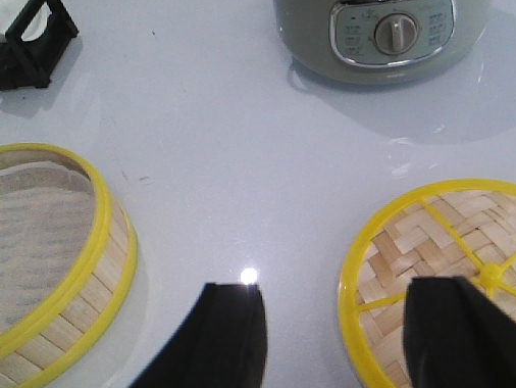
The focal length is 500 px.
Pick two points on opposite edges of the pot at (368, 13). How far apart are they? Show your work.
Real span ≈ 22.2 cm
Opposite edges: (275, 15), (486, 15)
Apparent span = 486 - 275 = 211 px
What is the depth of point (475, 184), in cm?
43.8
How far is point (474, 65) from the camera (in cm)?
57.0
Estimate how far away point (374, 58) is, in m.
0.497
